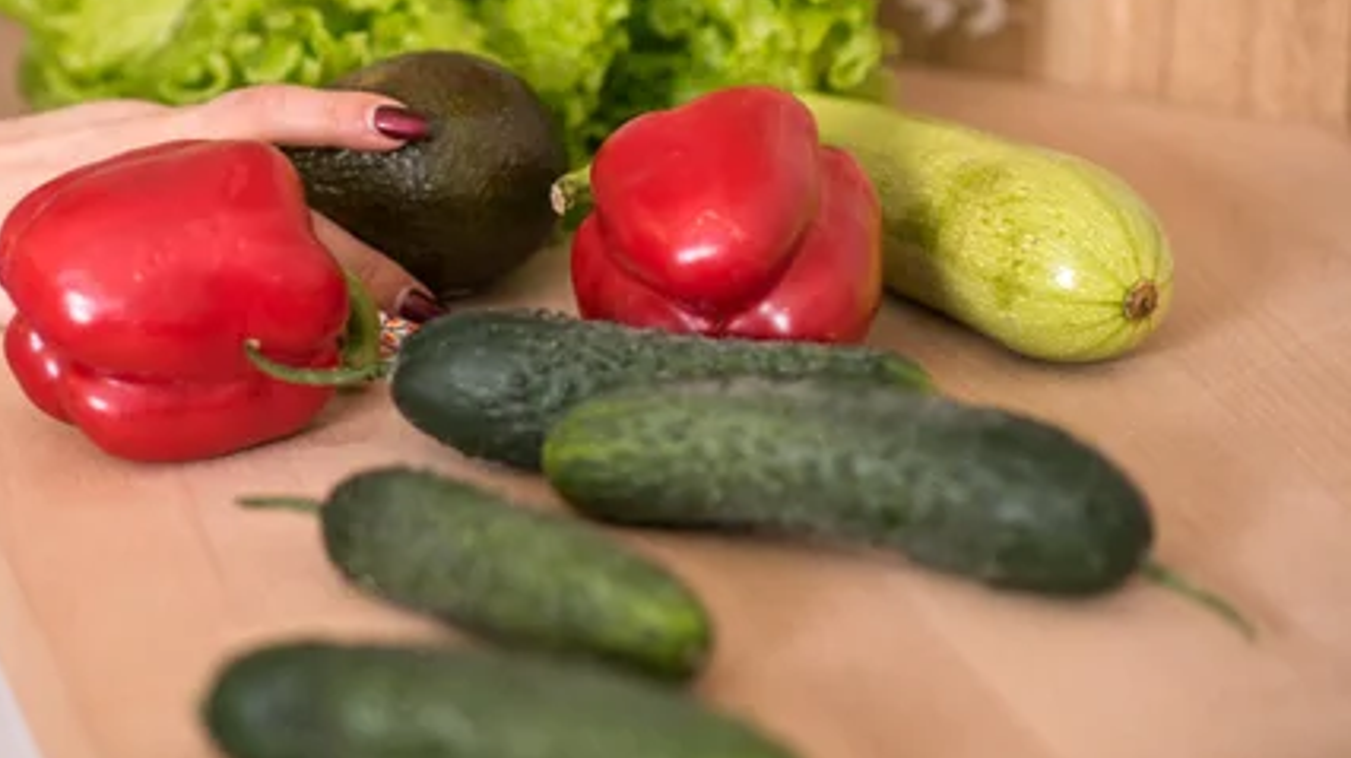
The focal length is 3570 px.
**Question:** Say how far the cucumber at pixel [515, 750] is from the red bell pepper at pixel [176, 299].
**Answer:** Roughly 7.5 inches.

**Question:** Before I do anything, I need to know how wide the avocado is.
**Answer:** 2.8 inches wide.

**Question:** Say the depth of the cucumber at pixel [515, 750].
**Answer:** 29.3 inches or so.

